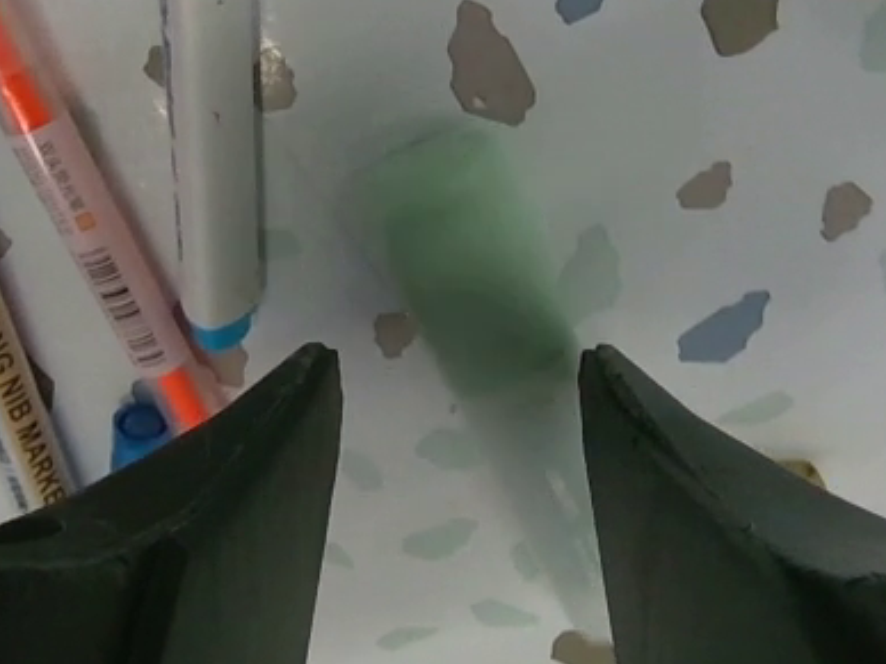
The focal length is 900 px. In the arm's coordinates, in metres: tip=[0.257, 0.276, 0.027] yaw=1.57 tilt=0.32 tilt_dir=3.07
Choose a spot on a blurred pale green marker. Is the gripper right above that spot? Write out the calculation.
Blurred pale green marker: pixel (457, 243)
Where the gripper would land: (453, 309)
Error right in the image ≈ 0.001 m
Error up in the image ≈ 0.014 m
Image right, in the arm's axes = (cos(yaw), sin(yaw)) = (cos(1.57), sin(1.57)) = (0.001, 1.000)
Image up, in the arm's axes = (-sin(yaw), cos(yaw)) = (-1.000, 0.001)
Move = error right × image right + error up × image up = 0.001 × (0.001, 1.000) + 0.014 × (-1.000, 0.001) = (-0.014, 0.001) m
Target = tip + move = (0.257, 0.276) + (-0.014, 0.001) = (0.243, 0.277) m
Length of the move = √((-0.014)² + 0.001²) = 0.014 m
Lined up (within 0.02 m)? 0.014 < 0.02, so yes
